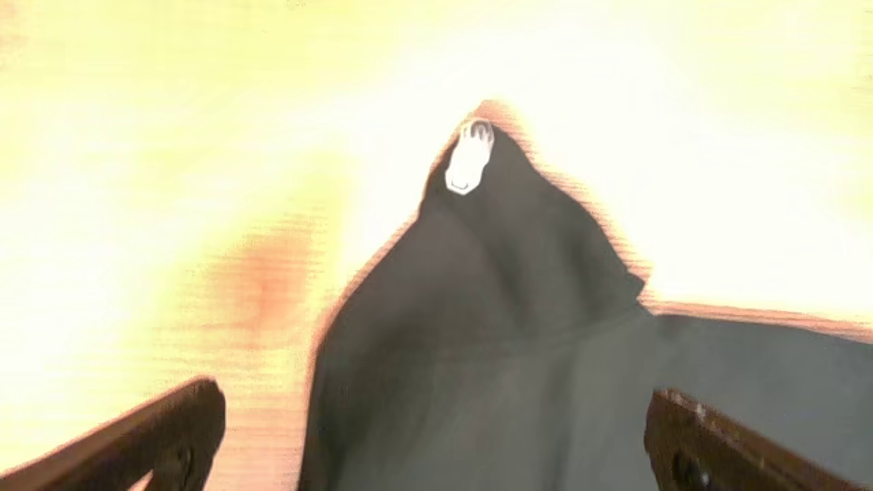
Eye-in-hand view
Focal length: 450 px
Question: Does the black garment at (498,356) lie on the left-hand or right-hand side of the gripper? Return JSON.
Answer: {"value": "right"}

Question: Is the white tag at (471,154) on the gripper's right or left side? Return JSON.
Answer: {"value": "right"}

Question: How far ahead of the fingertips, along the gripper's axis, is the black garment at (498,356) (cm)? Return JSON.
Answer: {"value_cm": 13.4}

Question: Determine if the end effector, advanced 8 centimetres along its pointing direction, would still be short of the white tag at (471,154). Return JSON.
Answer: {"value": true}

